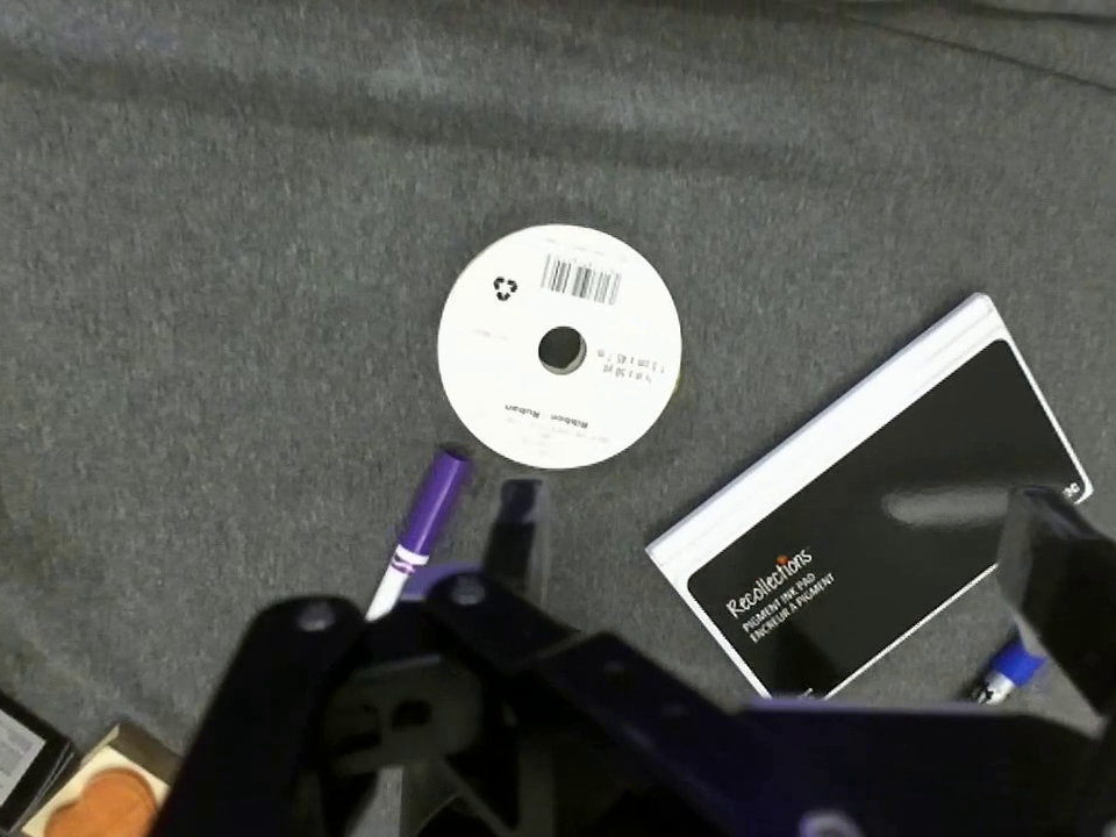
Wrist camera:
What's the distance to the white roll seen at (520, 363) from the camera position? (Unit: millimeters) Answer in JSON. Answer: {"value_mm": 351}
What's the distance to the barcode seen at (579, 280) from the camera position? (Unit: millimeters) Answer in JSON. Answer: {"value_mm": 346}
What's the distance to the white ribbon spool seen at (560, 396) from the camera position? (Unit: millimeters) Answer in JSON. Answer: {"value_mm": 358}
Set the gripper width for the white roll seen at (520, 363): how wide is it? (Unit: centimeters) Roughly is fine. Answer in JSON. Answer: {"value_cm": 10}
